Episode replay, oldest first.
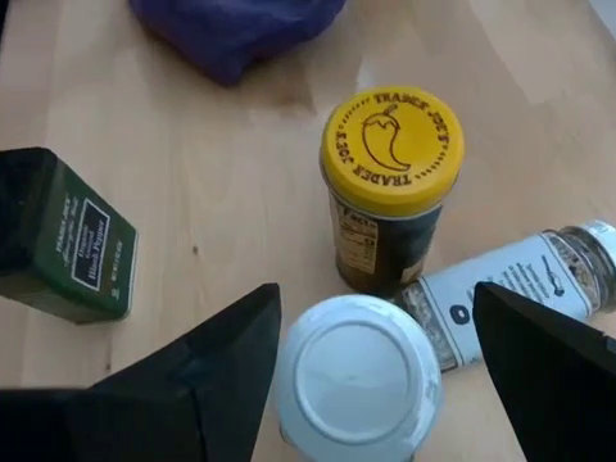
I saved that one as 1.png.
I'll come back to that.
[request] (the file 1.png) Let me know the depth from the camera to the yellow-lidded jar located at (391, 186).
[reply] 0.131 metres
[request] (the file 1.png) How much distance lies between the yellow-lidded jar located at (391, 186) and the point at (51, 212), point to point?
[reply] 0.154 metres
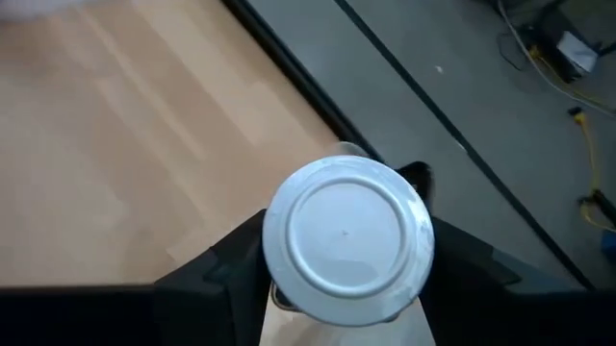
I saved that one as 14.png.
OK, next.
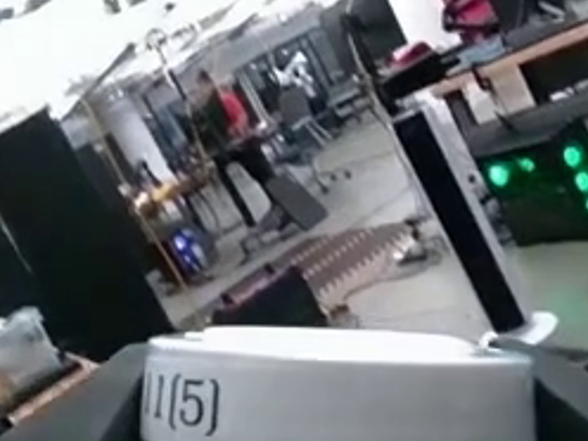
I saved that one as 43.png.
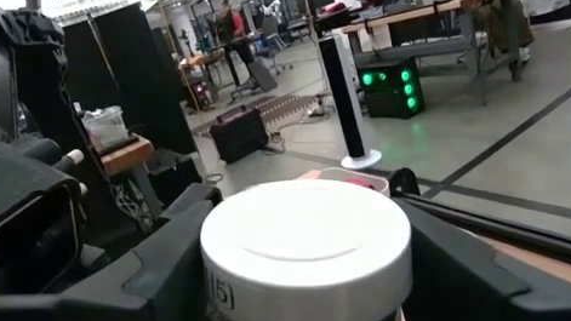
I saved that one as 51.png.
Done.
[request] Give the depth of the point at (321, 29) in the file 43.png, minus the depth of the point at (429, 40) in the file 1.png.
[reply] 5.490 metres
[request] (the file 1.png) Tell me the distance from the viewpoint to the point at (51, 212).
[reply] 0.192 metres
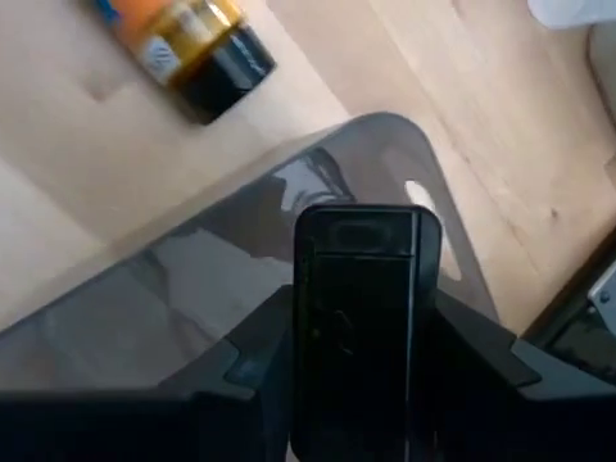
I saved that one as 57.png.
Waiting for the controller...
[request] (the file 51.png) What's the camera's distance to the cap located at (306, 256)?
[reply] 0.077 metres
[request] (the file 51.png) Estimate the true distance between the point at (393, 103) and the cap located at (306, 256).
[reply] 4.092 metres
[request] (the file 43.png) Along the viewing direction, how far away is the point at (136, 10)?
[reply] 5.757 metres
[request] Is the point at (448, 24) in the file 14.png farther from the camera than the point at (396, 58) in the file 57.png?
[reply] yes
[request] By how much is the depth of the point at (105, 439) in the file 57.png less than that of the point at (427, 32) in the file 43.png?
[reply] 4.998 metres
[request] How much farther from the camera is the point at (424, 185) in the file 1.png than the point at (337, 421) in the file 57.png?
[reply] 0.046 metres
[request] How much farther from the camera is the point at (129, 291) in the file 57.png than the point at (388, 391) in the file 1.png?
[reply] 0.107 metres
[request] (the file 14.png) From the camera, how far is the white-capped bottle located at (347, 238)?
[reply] 0.083 metres
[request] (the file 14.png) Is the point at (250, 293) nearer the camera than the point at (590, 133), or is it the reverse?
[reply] the point at (250, 293)
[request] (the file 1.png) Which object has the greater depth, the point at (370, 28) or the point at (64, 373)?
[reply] the point at (370, 28)
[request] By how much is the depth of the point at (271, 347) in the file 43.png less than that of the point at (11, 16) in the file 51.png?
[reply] 0.244 metres
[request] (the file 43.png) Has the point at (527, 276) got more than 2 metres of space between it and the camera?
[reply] yes
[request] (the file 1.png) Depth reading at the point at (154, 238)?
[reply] 0.262 metres
